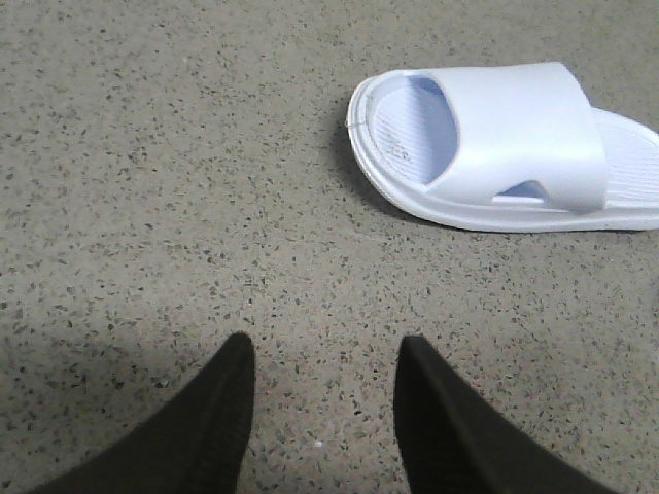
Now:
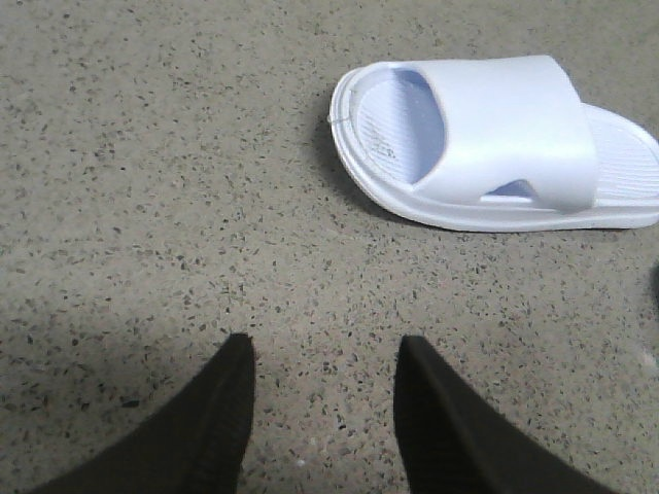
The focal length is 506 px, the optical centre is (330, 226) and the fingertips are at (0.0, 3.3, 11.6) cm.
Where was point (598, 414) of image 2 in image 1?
[611, 409]
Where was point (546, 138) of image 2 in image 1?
[556, 141]
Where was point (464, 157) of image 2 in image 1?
[476, 159]
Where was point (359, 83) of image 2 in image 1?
[375, 90]
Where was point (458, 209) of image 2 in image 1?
[471, 209]
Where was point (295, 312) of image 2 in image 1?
[313, 304]
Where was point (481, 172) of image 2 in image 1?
[492, 173]
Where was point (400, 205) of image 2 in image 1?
[414, 205]
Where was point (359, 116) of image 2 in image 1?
[375, 120]
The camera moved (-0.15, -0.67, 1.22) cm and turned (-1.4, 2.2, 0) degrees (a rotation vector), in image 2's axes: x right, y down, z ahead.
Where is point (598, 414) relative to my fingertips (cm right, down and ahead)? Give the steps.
In image 1: (611, 409)
Lens distortion: small
Without the rotation = (611, 409) rotated by (1.4, -2.2, 0) degrees = (584, 392)
Shift in y = 392 - 414 = -22 px
Pixels from centre = 392 - 226 = 166 px
Depth = (focal length × move down - pixels from centre × move ahead) / shift = (506 × (-0.67) - 166 × 1.22) / (-22) = (-339.02 - 202.52) / (-22) = -541.54 / (-22) = 24.6 cm
Right of the camera ≈ 12.9 cm
Down from the camera ≈ 9.0 cm
From the fingertips = (right, down, depth) - fingertips = (12.9, 9.0, 24.6) - (0.0, 3.3, 11.6) = (12.9, 5.7, 13.0) cm
Would the fingertips close on that exact spot? no
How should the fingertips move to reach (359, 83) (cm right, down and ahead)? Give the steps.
In image 1: (375, 90)
Lens distortion: small
Without the rotation = (375, 90) rotated by (1.4, -2.2, 0) degrees = (356, 77)
Shift in y = 77 - 83 = -6 px, too small to triangulate
Estimated depth ≈ 24.7 cm
Right of the camera = (x - centre x) × depth / focal length = (359 - 330) × 24.7 / 506 = 1.4 cm
Down from the camera = (y - centre y) × depth / focal length = (83 - 226) × 24.7 / 506 = -7.0 cm
From the fingertips = (right, down, depth) - fingertips = (1.4, -7.0, 24.7) - (0.0, 3.3, 11.6) = (1.4, -10.3, 13.1) cm
Would the fingertips close on that exact spot? no
